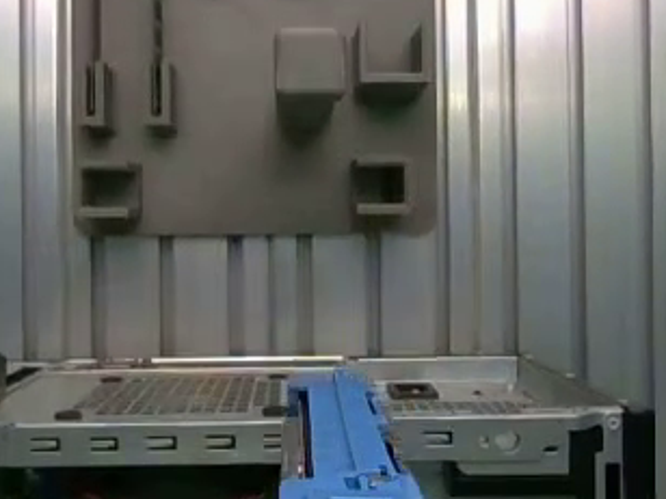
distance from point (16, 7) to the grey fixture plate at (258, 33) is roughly 14.3 centimetres
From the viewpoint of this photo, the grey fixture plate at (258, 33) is 48.6 centimetres away.
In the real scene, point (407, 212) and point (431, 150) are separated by 6.0 centimetres, point to point.
